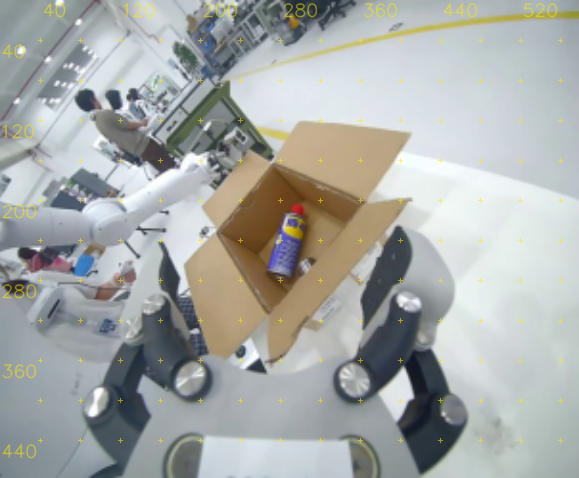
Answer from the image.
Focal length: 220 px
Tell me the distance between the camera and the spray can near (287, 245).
0.53 metres
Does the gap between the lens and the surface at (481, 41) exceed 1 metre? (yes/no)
Yes
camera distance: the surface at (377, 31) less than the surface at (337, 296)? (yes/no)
No
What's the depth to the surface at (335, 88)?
2.19 metres
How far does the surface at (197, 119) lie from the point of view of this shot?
1.74 metres
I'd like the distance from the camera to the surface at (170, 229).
2.63 metres
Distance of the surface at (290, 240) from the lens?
0.53 metres
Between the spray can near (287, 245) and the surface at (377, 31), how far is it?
3.12 metres
